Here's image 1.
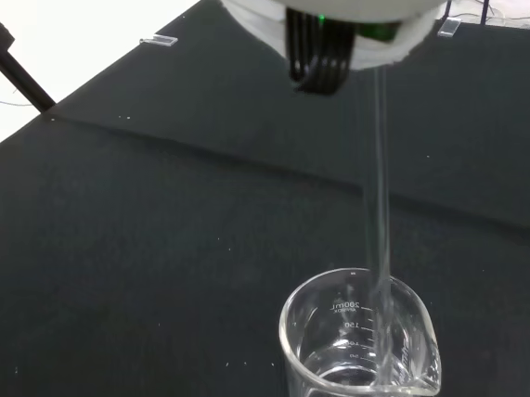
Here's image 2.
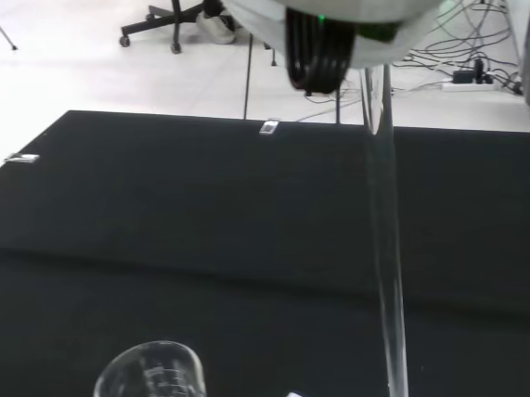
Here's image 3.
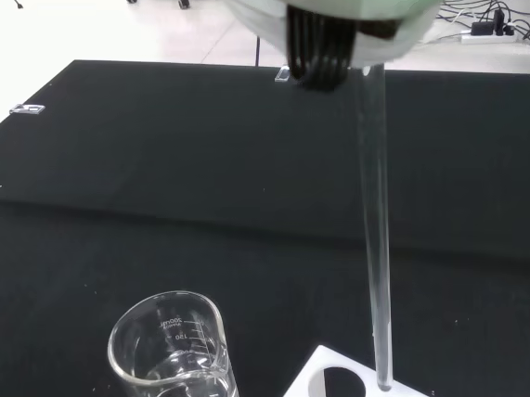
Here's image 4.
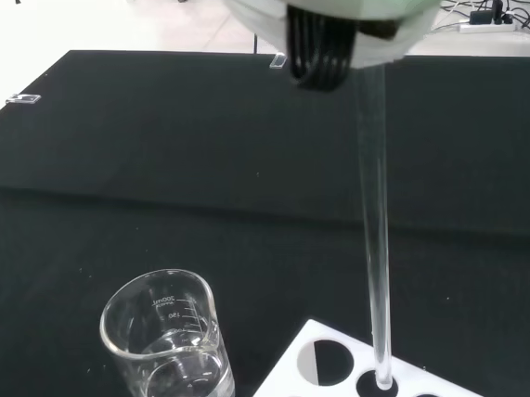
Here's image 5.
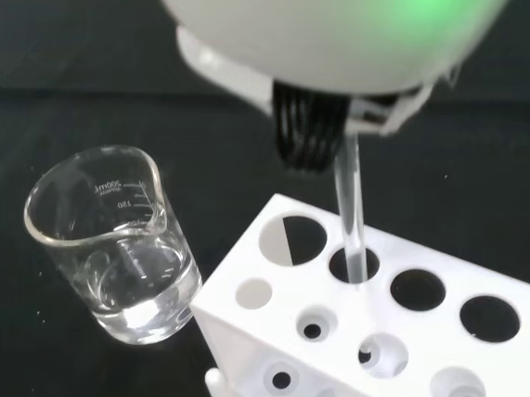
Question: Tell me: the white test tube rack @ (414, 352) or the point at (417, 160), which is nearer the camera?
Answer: The white test tube rack @ (414, 352)

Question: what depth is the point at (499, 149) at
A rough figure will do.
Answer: Around 39 centimetres

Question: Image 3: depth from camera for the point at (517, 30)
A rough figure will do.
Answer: Around 253 centimetres

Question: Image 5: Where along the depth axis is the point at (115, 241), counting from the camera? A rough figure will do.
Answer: Around 27 centimetres

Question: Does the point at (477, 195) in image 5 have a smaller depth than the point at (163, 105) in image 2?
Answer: Yes

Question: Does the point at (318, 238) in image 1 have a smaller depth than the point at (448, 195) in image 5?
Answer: No

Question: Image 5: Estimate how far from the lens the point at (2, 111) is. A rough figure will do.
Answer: Around 52 centimetres

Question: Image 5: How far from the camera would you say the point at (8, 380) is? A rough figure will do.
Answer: Around 33 centimetres

